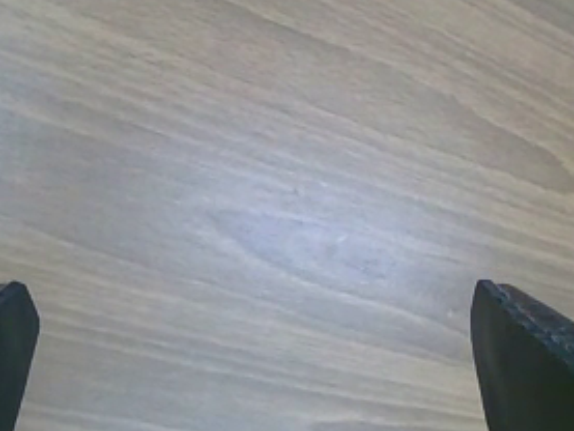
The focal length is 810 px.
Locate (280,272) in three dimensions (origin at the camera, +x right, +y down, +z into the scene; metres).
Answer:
(-0.002, 0.022, 0.313)

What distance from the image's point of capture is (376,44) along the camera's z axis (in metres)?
0.331

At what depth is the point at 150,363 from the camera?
29.2cm

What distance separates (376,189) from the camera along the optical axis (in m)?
0.331

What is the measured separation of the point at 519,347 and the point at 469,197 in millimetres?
230

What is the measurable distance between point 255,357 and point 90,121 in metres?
0.107

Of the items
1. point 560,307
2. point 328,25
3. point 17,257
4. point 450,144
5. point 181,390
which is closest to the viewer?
point 17,257

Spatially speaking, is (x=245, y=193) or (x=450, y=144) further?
(x=450, y=144)

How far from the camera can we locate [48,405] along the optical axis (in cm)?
27.7

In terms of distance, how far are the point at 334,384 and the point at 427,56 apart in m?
0.141

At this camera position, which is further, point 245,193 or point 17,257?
point 245,193

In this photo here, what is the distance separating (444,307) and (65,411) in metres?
0.160

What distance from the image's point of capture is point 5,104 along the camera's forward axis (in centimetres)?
27.1

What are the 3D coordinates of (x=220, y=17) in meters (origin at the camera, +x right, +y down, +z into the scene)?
(-0.025, -0.074, 0.303)

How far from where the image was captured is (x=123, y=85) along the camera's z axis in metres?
0.287

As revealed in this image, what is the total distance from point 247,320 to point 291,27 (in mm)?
114

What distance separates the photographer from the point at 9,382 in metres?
0.140

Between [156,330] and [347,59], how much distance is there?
130mm

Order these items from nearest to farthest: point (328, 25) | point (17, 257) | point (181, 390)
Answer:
point (17, 257) → point (181, 390) → point (328, 25)

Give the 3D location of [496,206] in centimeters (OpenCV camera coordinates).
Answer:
(9.2, -0.4, 35.6)

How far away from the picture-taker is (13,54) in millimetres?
272

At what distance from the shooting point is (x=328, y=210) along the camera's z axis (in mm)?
322

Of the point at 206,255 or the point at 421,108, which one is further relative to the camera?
the point at 421,108
